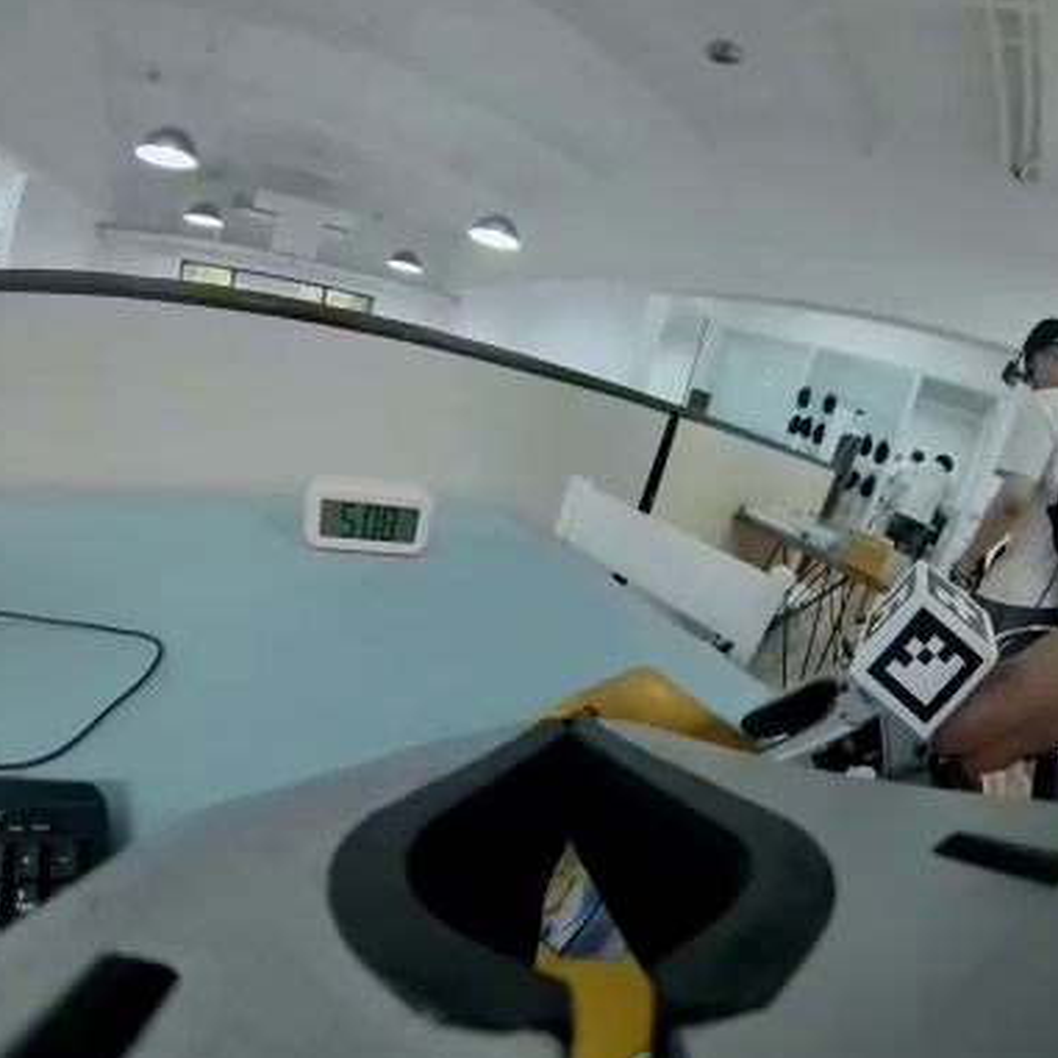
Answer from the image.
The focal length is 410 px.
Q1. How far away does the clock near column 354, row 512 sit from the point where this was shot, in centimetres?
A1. Its depth is about 42.6 cm.

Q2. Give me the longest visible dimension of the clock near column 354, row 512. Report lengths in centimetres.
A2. Approximately 14.0 cm.

